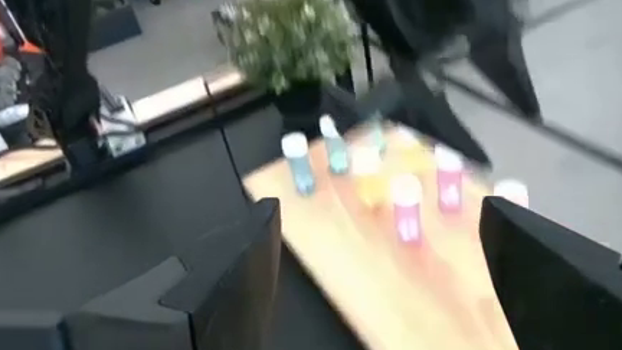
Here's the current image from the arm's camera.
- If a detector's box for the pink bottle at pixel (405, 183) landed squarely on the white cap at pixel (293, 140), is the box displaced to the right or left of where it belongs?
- Left
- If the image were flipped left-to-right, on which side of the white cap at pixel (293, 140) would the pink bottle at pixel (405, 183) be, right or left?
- Left
